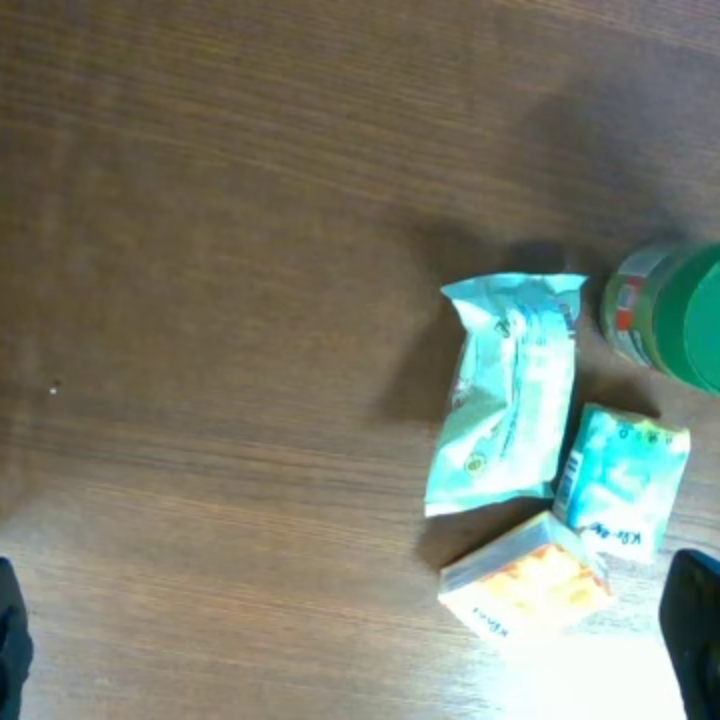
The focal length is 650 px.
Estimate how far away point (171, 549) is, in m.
0.360
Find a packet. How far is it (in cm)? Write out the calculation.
Pixel: (495, 467)
Endpoints: (496, 500), (514, 275)
Size in pixels = √((514 - 496)² + (500 - 275)²) = 226 px
Physical size ≈ 11.1 cm
Depth = focal length · physical size / size in pixels = 650 · 11.1 / 226 = 31.9 cm
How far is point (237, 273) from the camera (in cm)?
33.6
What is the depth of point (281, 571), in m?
0.366
